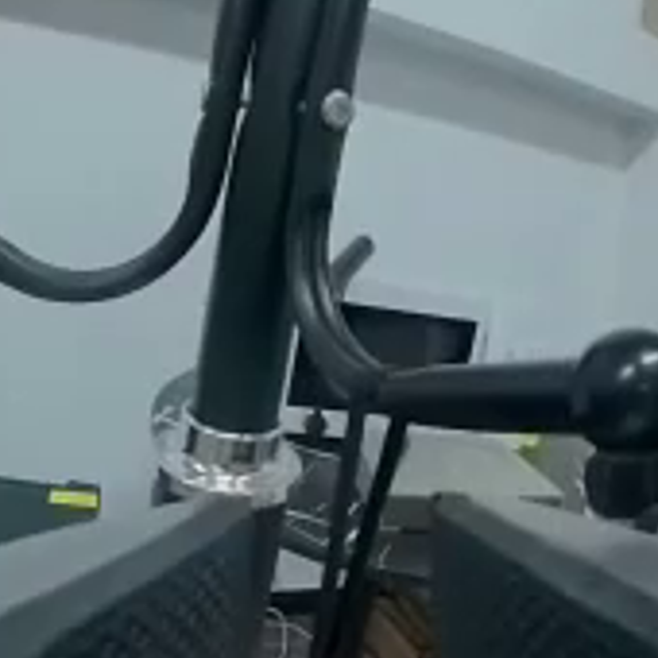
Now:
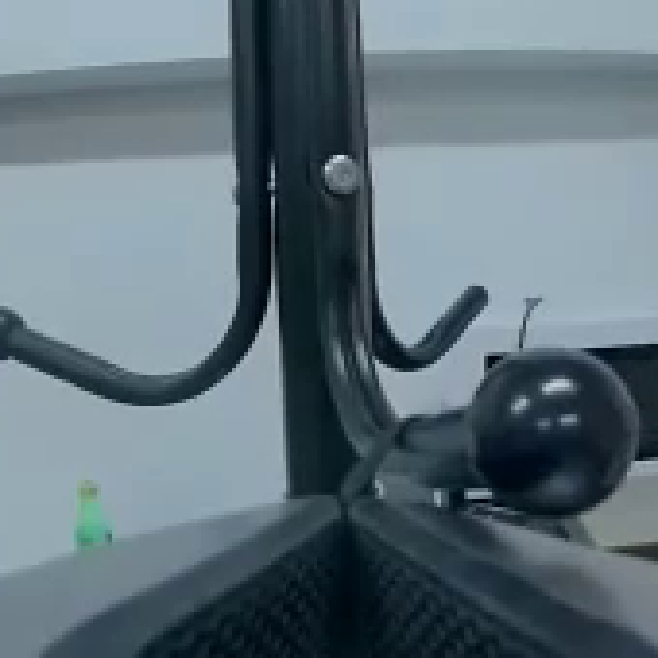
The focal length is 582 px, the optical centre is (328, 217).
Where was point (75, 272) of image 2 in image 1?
out of view
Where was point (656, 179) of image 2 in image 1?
[490, 173]
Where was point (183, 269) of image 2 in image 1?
[15, 148]
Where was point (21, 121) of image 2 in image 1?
out of view
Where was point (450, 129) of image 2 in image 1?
hidden
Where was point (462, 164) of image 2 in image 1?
hidden
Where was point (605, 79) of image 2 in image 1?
[472, 69]
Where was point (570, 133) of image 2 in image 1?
[426, 109]
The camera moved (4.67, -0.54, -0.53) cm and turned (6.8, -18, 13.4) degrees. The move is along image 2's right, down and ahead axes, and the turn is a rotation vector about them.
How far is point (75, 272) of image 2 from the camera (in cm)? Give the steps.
Same point in image 1: out of view, so can't triangulate
Estimated depth ≈ 116.9 cm
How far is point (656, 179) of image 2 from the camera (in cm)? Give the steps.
Same point in image 1: (490, 173)
Lens distortion: too large to triangulate
Estimated depth ≈ 121.9 cm
